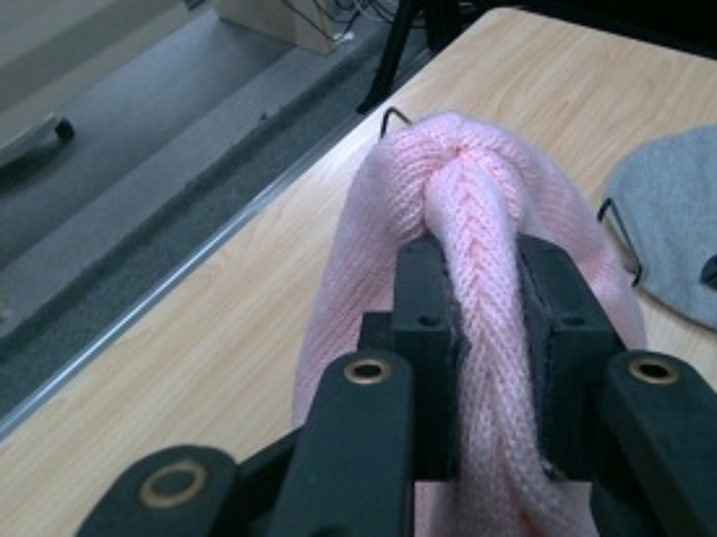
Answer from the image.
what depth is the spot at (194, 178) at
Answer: approx. 157.6 cm
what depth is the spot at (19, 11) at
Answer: approx. 119.6 cm
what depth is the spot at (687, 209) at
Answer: approx. 47.1 cm
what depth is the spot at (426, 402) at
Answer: approx. 8.0 cm
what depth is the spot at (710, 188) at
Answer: approx. 47.7 cm
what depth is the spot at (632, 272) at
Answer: approx. 44.9 cm
